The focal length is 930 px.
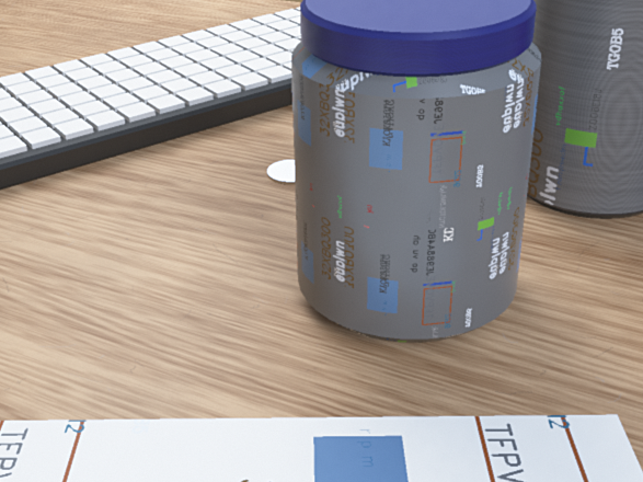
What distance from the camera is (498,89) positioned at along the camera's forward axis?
1.006ft

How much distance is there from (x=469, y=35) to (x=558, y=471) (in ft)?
0.458

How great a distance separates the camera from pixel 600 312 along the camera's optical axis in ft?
1.223

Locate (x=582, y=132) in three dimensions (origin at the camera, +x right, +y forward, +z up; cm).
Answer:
(11.4, 41.6, 4.8)

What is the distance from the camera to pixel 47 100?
0.537 meters

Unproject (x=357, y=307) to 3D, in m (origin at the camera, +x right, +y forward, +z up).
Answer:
(0.013, 0.348, -0.025)

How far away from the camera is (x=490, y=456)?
0.303 metres

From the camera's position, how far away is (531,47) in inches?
12.99

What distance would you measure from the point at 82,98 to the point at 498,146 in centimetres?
30.0

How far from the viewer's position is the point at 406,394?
33.0cm

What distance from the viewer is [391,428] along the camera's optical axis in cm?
31.5

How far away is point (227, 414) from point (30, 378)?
78 millimetres

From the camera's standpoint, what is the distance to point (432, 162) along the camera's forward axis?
31.2 centimetres

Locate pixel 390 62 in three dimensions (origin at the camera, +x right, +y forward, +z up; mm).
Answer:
(22, 300, 57)

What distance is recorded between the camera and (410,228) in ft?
1.065
